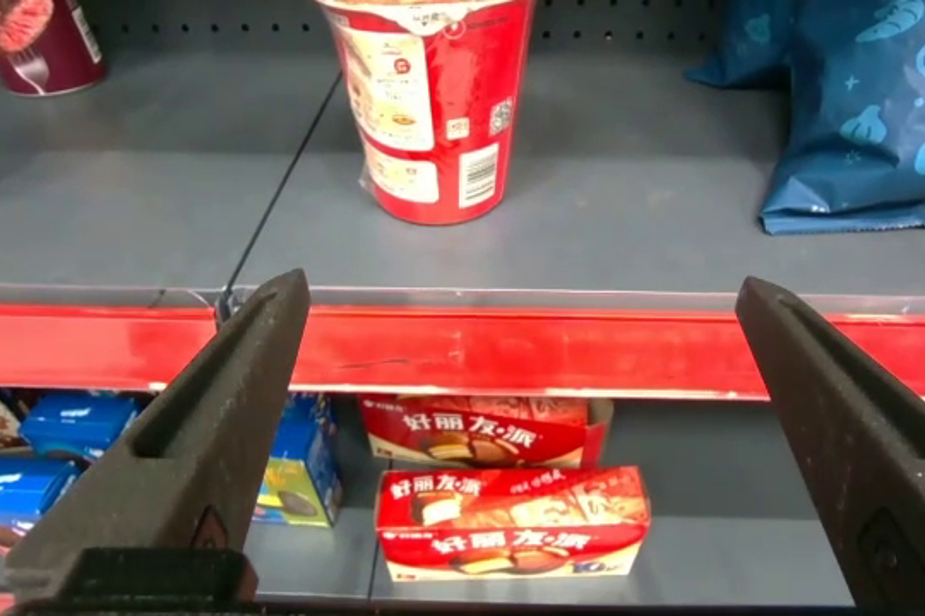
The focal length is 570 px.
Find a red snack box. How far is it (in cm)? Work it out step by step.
Pixel: (507, 524)
Opposite edges: (375, 527), (649, 521)
Size in the image = √((649 - 375)² + (527 - 521)²) = 274 px
Real size ≈ 23.1 cm
Distance from the camera = focal length × real size / size in the image = 570 × 23.1 / 274 = 48.1 cm
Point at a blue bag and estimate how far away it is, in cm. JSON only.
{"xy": [884, 112], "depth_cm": 24.5}
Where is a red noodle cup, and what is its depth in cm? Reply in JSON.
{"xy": [430, 103], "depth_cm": 23.0}
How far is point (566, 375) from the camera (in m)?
0.24
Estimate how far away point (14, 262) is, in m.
0.27
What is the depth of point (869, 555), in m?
0.08
